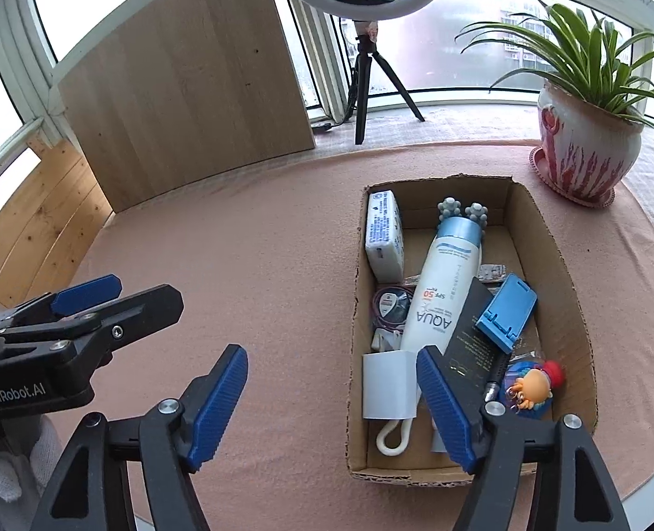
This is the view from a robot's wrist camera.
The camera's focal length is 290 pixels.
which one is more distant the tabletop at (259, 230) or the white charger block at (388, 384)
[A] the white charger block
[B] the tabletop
B
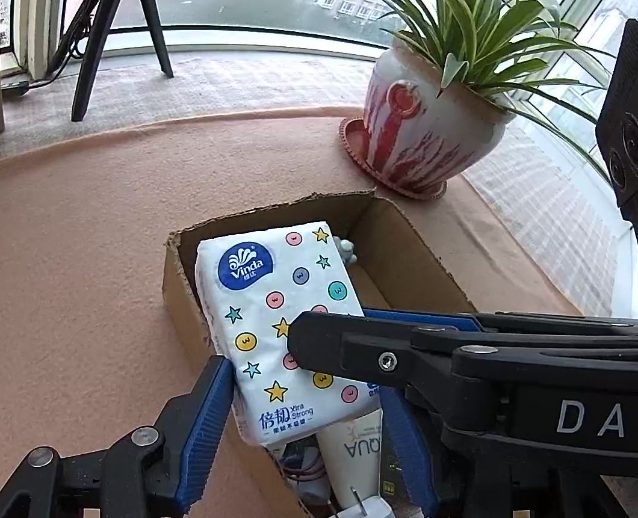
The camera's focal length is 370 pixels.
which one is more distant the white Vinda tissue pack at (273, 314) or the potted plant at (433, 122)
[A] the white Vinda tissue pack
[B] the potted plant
B
